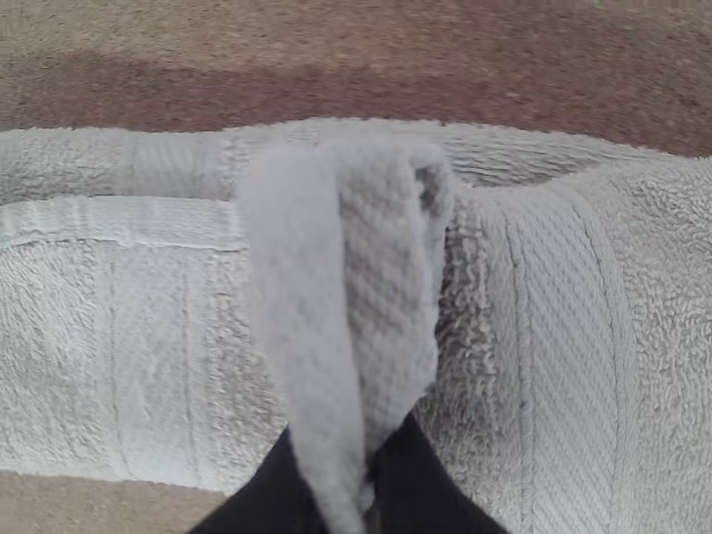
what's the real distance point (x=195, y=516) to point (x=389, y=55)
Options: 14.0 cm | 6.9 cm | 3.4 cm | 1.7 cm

14.0 cm

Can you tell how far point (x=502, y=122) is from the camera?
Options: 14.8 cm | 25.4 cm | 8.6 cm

14.8 cm

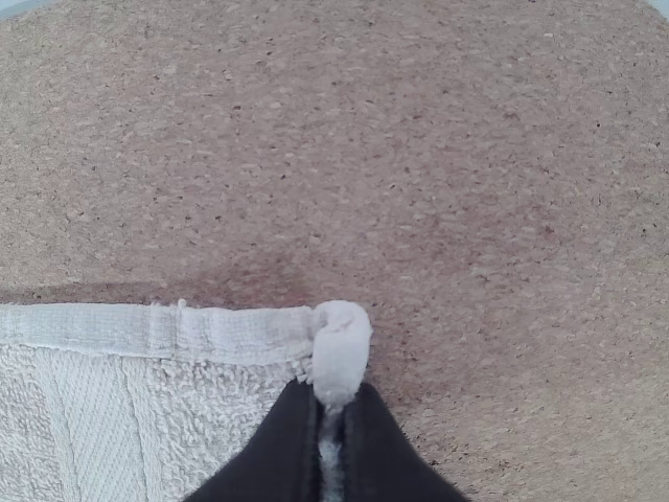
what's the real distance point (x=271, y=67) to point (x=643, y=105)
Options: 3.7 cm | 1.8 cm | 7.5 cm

7.5 cm

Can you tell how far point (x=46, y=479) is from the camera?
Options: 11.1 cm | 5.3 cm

11.1 cm

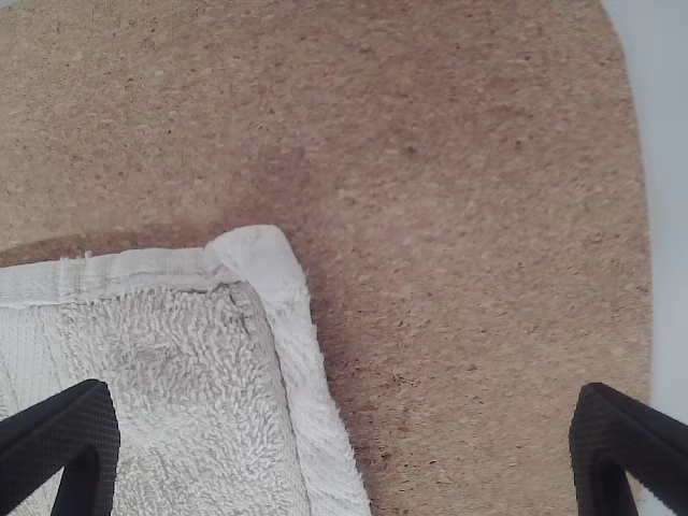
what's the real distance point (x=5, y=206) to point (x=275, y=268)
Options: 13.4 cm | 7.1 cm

7.1 cm

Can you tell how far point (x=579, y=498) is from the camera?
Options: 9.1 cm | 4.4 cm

9.1 cm

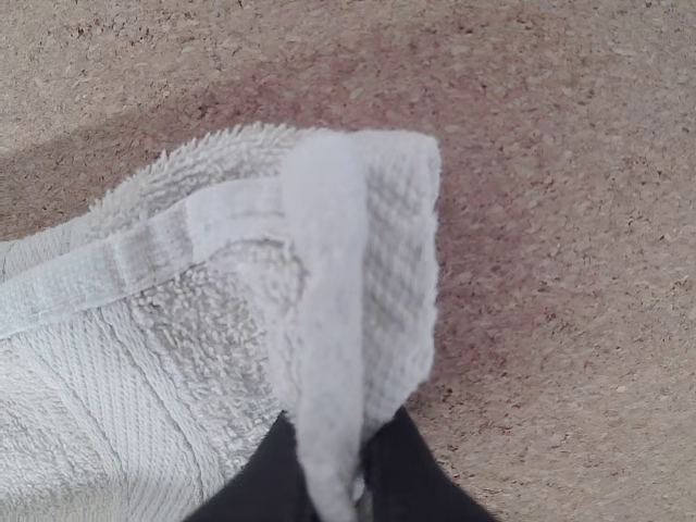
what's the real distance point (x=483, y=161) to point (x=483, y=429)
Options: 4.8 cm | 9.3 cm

4.8 cm

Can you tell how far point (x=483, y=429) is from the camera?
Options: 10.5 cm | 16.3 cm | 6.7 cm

10.5 cm

